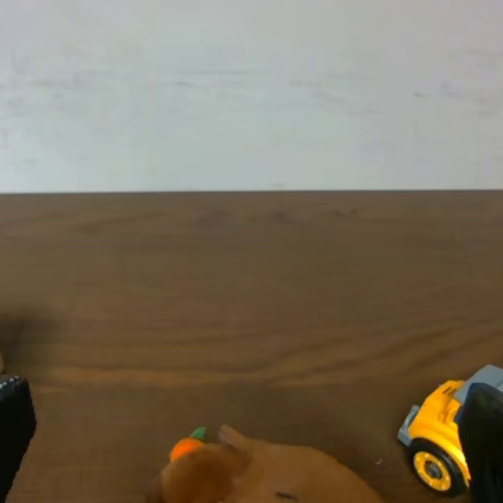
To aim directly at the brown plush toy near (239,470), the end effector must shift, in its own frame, down.
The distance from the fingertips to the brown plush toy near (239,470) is 5 inches.
